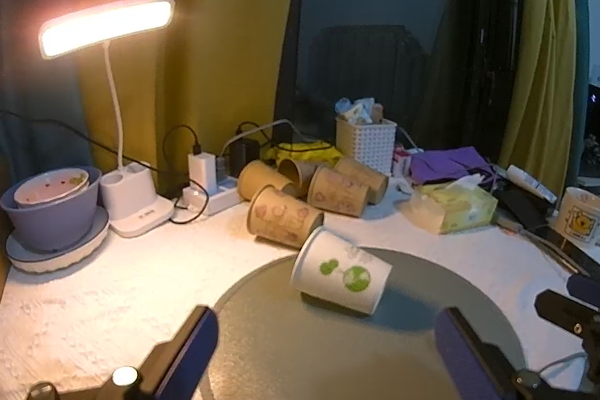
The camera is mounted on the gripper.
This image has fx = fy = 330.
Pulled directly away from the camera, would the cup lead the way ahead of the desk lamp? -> no
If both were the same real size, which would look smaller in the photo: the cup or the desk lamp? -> the desk lamp
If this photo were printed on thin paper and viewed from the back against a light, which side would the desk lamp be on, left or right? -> right
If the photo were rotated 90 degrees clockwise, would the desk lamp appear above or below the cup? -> above
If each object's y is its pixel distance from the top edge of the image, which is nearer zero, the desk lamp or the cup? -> the desk lamp
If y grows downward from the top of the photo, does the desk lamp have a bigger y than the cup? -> no
